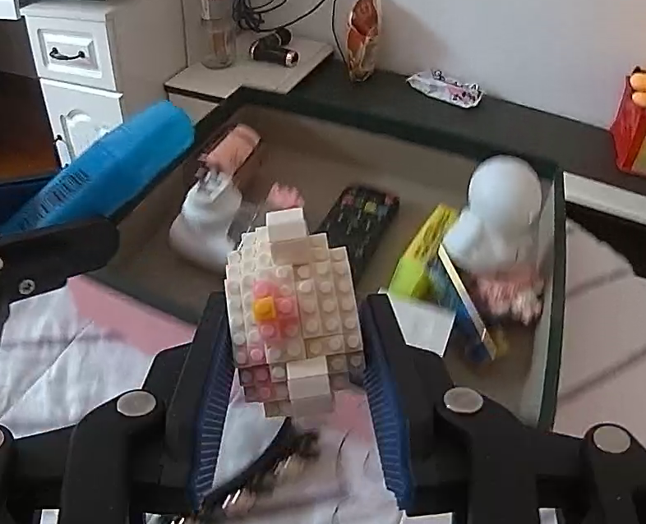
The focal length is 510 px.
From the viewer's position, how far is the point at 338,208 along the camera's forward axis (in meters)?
0.37

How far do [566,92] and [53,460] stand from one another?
135.7cm

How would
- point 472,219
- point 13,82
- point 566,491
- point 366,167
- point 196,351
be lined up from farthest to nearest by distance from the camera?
1. point 13,82
2. point 366,167
3. point 472,219
4. point 196,351
5. point 566,491

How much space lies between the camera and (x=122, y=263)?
32.3 cm

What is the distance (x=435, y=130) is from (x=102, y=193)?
29.5 centimetres

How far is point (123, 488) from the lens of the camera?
0.207 feet

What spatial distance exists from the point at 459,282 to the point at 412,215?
0.330 ft

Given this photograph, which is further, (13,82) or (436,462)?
(13,82)

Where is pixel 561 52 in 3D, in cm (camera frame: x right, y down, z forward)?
(60.9, -50.0, 108.9)

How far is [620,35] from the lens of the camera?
3.273 feet

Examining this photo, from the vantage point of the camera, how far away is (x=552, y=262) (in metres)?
0.31

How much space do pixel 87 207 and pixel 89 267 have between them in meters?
0.02

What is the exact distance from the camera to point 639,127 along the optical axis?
3.074 feet

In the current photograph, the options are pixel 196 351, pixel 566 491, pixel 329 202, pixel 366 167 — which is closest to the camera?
pixel 566 491

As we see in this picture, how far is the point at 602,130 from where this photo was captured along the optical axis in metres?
1.14

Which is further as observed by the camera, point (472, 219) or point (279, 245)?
point (472, 219)

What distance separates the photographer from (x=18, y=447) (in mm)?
70

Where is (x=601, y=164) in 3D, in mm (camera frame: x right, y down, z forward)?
(646, -201, 1030)

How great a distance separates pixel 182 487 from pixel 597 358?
0.30 meters

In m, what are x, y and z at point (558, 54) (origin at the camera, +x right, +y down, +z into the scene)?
(0.601, -0.495, 1.095)

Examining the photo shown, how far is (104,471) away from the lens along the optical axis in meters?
0.07

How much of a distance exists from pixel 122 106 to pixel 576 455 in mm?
1136

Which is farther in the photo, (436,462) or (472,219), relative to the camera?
(472,219)
